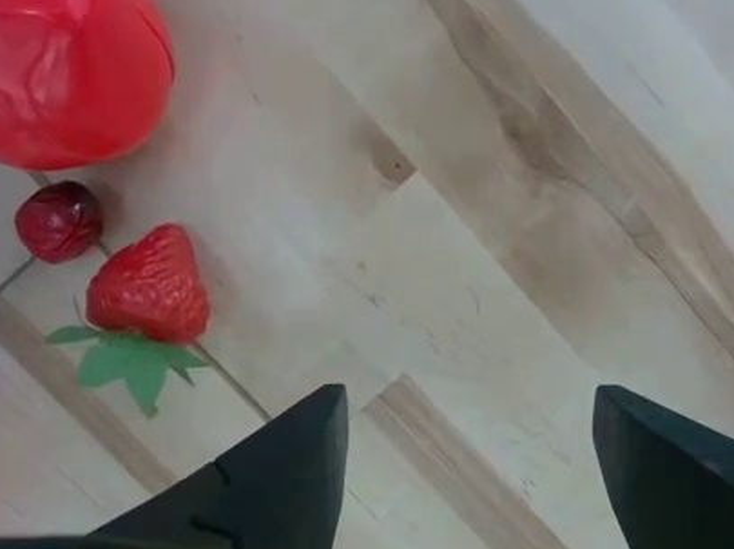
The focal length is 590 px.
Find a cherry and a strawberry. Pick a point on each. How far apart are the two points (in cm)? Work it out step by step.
Cherry: pixel (58, 223), depth ≈ 15.9 cm
Strawberry: pixel (153, 285), depth ≈ 15.4 cm
Difference across the image ≈ 3.3 cm
Depth difference = 15.9 - 15.4 = 0.5 cm
Straight-line distance = √(difference across the image² + depth difference²) = √(3.3² + 0.5²) = 3.3 cm
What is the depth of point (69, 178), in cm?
17.4
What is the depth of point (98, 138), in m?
0.145
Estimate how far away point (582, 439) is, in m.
0.191
